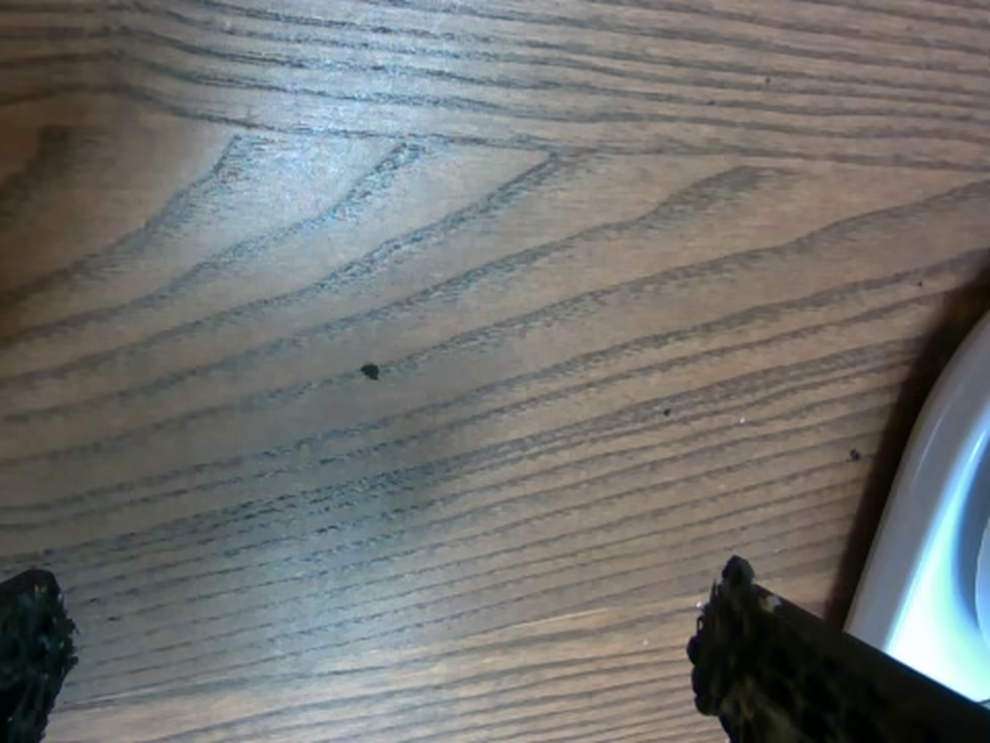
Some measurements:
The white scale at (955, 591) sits 20.2 cm from the gripper's fingertips.
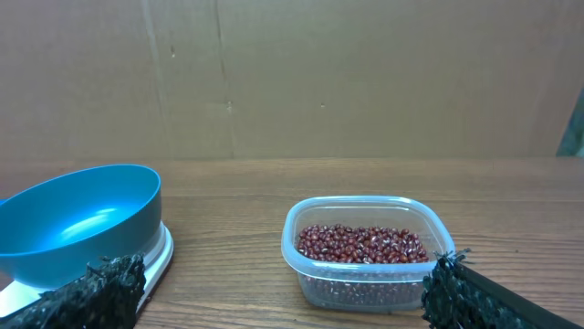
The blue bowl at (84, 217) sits 38.3 cm from the gripper's fingertips.
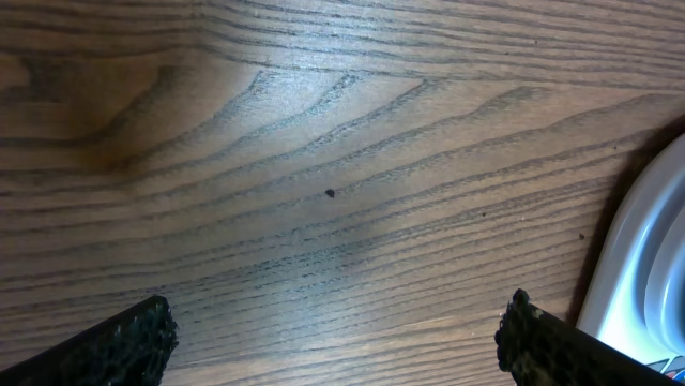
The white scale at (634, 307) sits 20.2 cm from the gripper's fingertips.
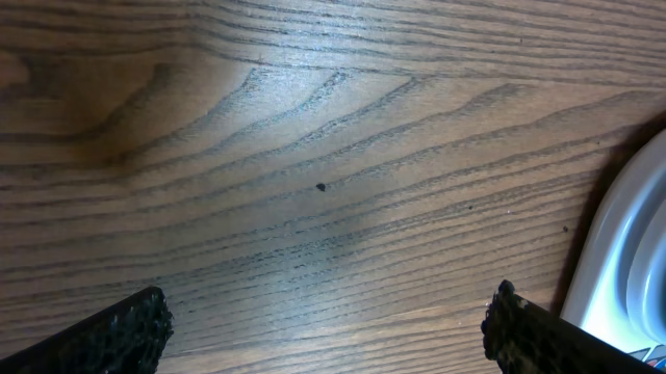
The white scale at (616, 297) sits 20.2 cm from the gripper's fingertips.
